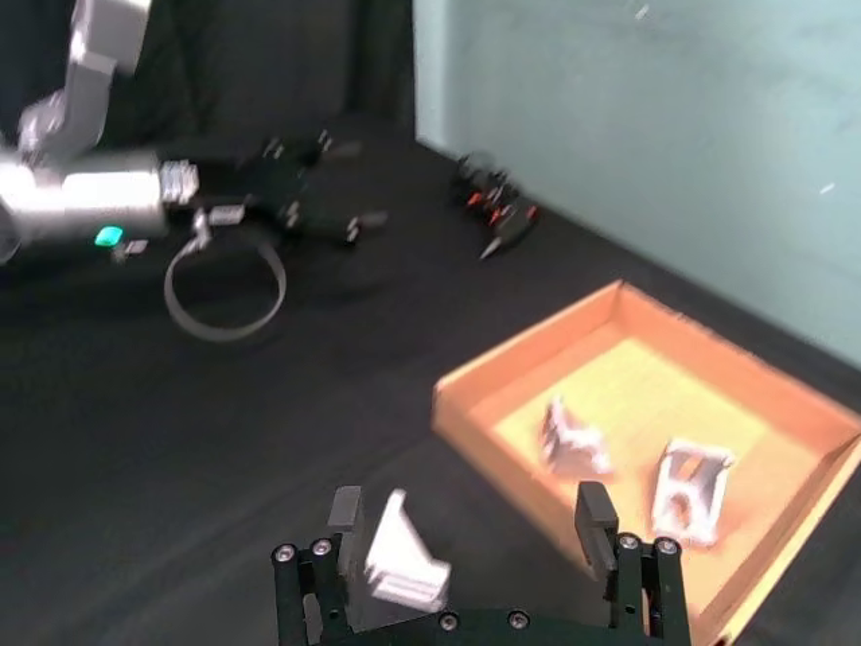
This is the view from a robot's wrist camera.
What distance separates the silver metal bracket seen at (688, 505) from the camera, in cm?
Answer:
Approx. 31 cm
